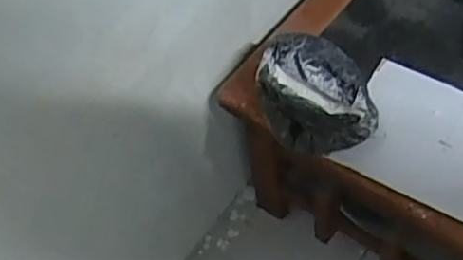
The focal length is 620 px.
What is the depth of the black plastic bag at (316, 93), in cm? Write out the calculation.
Opposite edges: (261, 105), (375, 106)
Actual span ~ 15.9 cm
Apparent span = sqrt((375 - 261)**2 + (106 - 105)**2) = 114 px
Distance from the camera = focal length * actual span / apparent span = 620 * 15.9 / 114 = 86.5 cm
